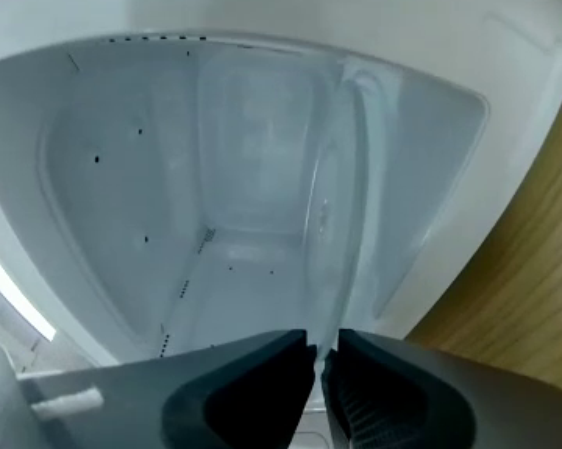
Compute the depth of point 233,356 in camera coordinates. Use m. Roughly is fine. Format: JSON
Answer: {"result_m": 0.08}
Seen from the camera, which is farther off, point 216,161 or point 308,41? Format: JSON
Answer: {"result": "point 216,161"}
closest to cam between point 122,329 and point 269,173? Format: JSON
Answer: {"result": "point 122,329"}
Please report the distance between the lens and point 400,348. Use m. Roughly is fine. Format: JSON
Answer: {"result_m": 0.07}
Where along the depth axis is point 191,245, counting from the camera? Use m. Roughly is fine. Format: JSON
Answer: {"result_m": 0.34}
